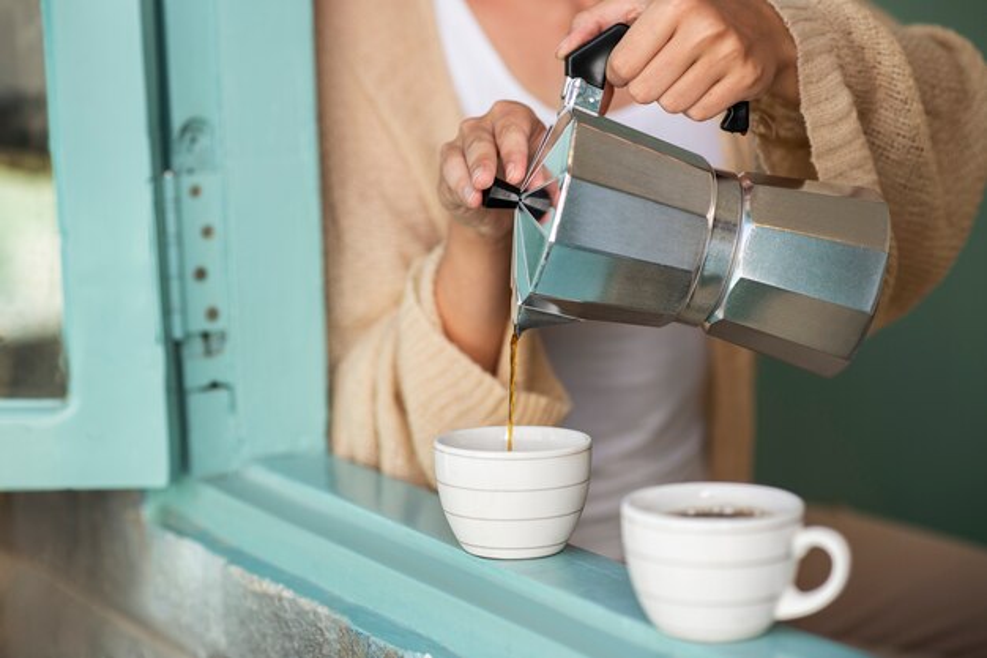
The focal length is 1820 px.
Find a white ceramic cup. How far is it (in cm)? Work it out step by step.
Pixel: (724, 559)
Edge pixels: (625, 548), (849, 573)
Size in pixels = sqrt((849 - 625)^2 + (573 - 548)^2) = 225 px
True size ≈ 10.0 cm
Depth = focal length * true size / size in pixels = 1820 * 10.0 / 225 = 80.9 cm
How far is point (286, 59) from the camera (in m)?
1.196
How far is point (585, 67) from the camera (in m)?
0.907
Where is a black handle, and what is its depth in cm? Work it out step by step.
Pixel: (598, 73)
Edge pixels: (576, 49), (749, 122)
Size in pixels = sqrt((749 - 576)^2 + (122 - 49)^2) = 188 px
True size ≈ 9.4 cm
Depth = focal length * true size / size in pixels = 1820 * 9.4 / 188 = 91.0 cm
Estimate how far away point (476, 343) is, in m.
1.174
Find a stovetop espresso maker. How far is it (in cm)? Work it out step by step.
Pixel: (689, 237)
Edge pixels: (497, 183), (875, 297)
Size in pixels = sqrt((875 - 497)^2 + (297 - 183)^2) = 395 px
True size ≈ 19.1 cm
Depth = focal length * true size / size in pixels = 1820 * 19.1 / 395 = 88.0 cm
